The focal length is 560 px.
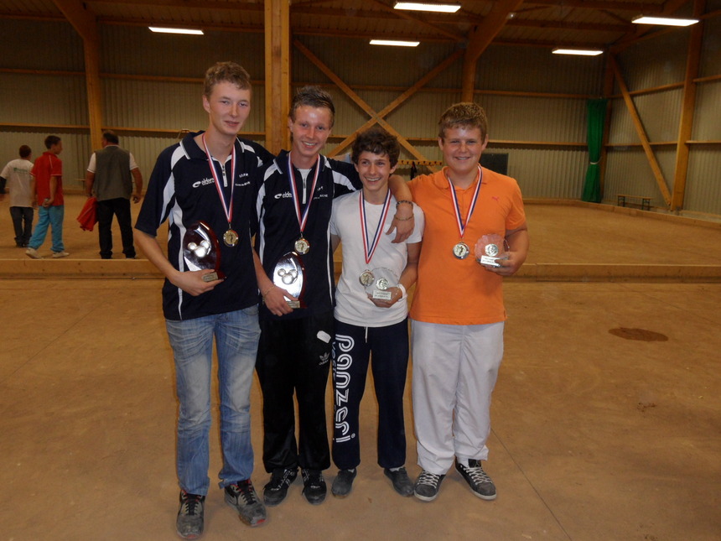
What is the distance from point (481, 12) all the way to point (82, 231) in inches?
506

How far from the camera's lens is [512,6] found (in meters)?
14.2

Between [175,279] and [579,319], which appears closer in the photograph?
[175,279]

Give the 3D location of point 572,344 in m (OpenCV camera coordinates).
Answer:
(1.81, 0.63, 4.75)

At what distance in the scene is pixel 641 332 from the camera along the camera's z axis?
5113 mm

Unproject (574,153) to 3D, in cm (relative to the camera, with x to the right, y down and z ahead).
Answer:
(763, -418, 1981)

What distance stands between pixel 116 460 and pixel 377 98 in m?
17.2

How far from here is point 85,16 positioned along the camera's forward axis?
53.9ft

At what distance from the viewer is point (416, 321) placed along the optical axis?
8.47ft

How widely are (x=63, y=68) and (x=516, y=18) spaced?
14323 mm

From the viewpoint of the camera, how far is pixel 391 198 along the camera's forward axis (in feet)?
8.14

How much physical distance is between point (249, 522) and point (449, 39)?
60.8 ft

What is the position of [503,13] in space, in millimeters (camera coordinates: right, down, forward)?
(3825, -6887, 14875)

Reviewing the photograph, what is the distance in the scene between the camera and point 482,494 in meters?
2.56

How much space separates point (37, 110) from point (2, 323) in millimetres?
15440

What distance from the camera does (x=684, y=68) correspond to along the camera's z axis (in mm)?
15750

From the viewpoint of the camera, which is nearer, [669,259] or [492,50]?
[669,259]

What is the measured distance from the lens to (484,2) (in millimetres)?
15867

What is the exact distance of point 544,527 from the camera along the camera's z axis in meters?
2.36

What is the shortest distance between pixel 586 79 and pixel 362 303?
2017 cm

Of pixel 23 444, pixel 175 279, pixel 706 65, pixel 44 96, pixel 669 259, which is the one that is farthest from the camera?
pixel 44 96

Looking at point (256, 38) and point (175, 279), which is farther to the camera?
point (256, 38)

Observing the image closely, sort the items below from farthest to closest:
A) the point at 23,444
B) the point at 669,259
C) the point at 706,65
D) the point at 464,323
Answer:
the point at 706,65 → the point at 669,259 → the point at 23,444 → the point at 464,323
